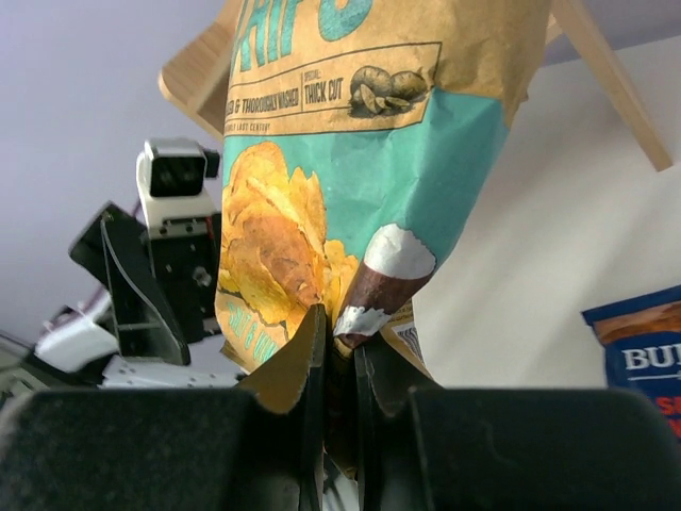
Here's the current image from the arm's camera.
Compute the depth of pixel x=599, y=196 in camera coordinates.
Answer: Roughly 50.3cm
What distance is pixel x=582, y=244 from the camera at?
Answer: Roughly 48.0cm
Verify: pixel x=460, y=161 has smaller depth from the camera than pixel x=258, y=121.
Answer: Yes
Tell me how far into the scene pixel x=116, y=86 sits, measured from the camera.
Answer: Roughly 71.6cm
